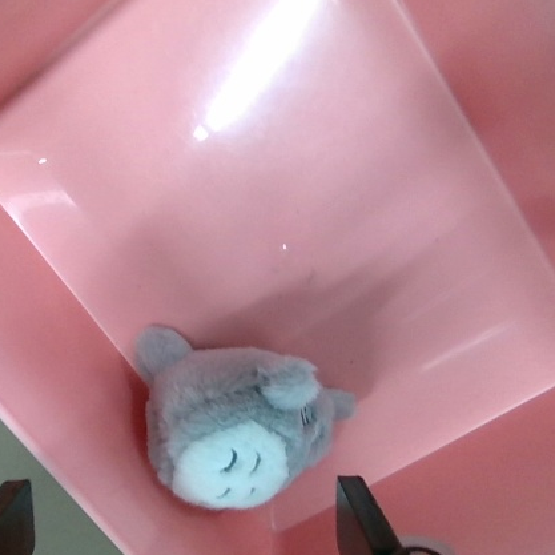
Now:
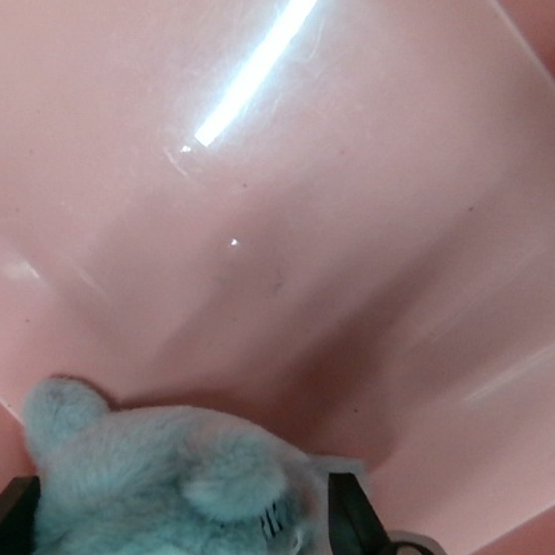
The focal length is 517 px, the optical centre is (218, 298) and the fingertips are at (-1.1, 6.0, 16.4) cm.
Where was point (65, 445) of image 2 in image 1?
[177, 365]
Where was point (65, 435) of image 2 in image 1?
[172, 361]
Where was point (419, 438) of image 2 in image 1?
[390, 382]
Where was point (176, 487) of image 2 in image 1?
[257, 389]
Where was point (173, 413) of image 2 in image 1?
[247, 350]
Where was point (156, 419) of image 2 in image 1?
[238, 353]
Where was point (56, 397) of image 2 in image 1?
[162, 338]
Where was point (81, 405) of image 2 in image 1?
[178, 344]
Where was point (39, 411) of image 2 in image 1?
[150, 346]
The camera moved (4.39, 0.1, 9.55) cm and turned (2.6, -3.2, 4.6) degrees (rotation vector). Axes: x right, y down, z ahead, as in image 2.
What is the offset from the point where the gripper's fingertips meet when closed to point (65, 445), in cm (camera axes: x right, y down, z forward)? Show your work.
Match in image 1: (177, 365)
Lens distortion: small
Corrected for the turn = (177, 365) rotated by (-2.6, 3.2, -4.6) degrees = (212, 391)
Disparity in x = 212 - 65 = 147 px
Pixels from centre = 212 - 218 = -6 px
Depth = (focal length × move right - pixels from centre × move ahead) / disparity = (517 × 4.39 - (-6) × 9.55) / 147 = (2269.63 - (-57.3)) / 147 = 2326.93 / 147 = 15.8 cm
Right of the camera = (x - centre x) × depth / focal length = (65 - 218) × 15.8 / 517 = -4.7 cm
Down from the camera = (y - centre y) × depth / focal length = (445 - 298) × 15.8 / 517 = 4.5 cm
Offset = (right, down, depth) - fingertips = (-4.7, 4.5, 15.8) - (-1.1, 6.0, 16.4) = (-3.6, -1.5, -0.6) cm
Between the fingers? maybe
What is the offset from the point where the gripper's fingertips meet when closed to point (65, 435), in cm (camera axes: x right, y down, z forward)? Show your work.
Match in image 1: (172, 361)
Lens distortion: small
Corrected for the turn = (172, 361) rotated by (-2.6, 3.2, -4.6) degrees = (207, 387)
Disparity in x = 207 - 65 = 142 px
Pixels from centre = 207 - 218 = -11 px
Depth = (focal length × move right - pixels from centre × move ahead) / disparity = (517 × 4.39 - (-11) × 9.55) / 142 = (2269.63 - (-105.05)) / 142 = 2374.68 / 142 = 16.7 cm
Right of the camera = (x - centre x) × depth / focal length = (65 - 218) × 16.7 / 517 = -4.9 cm
Down from the camera = (y - centre y) × depth / focal length = (435 - 298) × 16.7 / 517 = 4.4 cm
Offset = (right, down, depth) - fingertips = (-4.9, 4.4, 16.7) - (-1.1, 6.0, 16.4) = (-3.8, -1.6, 0.3) cm
Between the fingers? maybe
